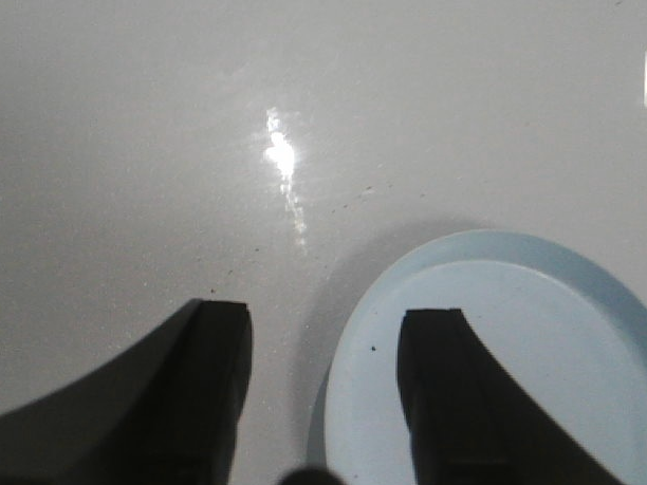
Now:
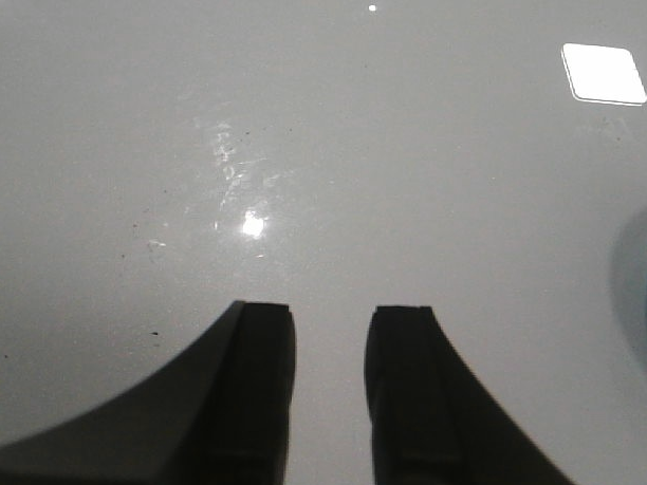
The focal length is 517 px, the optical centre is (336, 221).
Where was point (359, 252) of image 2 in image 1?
hidden
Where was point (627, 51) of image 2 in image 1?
out of view
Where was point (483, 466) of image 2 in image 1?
on the gripper
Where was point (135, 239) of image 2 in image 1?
hidden
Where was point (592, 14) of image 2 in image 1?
out of view
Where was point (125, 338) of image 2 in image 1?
hidden
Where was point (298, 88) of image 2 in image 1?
[436, 134]
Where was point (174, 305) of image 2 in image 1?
hidden
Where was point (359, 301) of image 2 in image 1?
hidden
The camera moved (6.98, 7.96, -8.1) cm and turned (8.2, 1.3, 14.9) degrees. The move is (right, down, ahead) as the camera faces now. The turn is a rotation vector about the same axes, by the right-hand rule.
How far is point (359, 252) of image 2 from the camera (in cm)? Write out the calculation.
In image 1: hidden, so can't triangulate
Estimated depth ≈ 32.1 cm
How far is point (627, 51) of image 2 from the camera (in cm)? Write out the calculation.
In image 1: out of view, so can't triangulate
Estimated depth ≈ 44.9 cm
